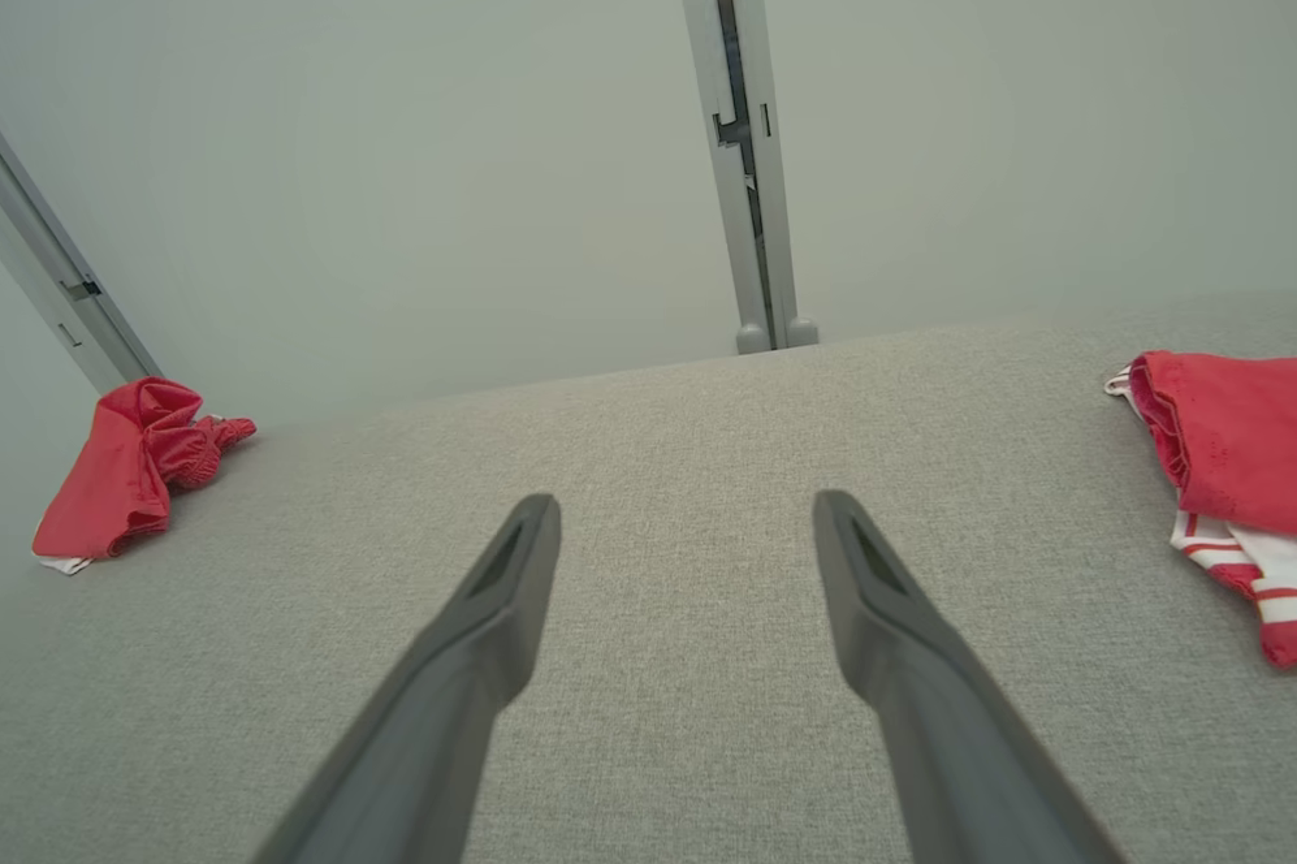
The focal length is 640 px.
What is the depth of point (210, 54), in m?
0.773
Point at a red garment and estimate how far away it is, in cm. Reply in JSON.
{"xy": [146, 450], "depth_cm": 49.8}
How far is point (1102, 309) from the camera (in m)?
0.467
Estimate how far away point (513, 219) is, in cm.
84.9
